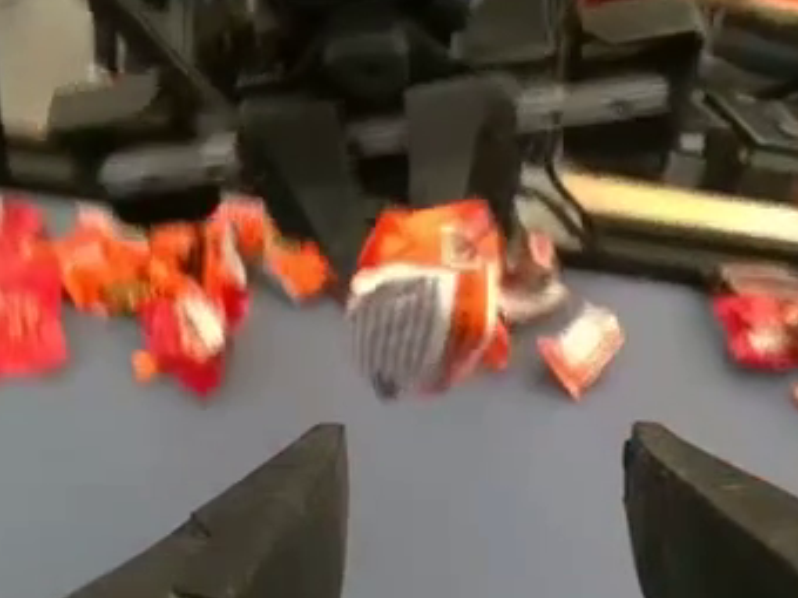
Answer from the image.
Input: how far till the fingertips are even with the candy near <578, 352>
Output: about 32.1 cm
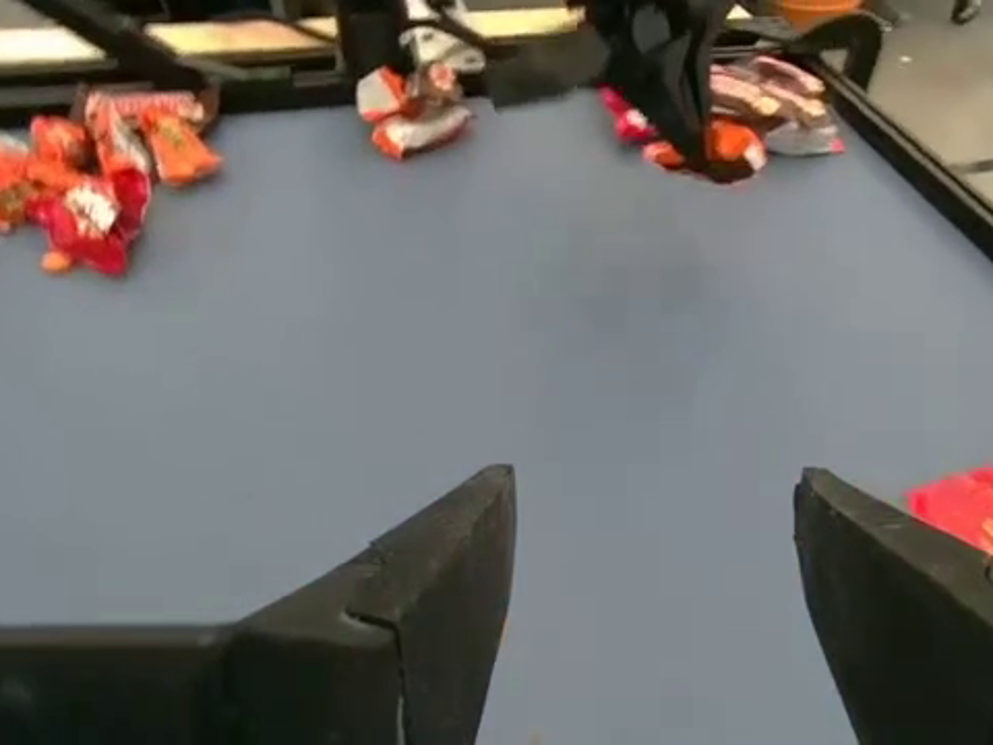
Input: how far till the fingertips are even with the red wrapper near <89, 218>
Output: about 27.8 cm
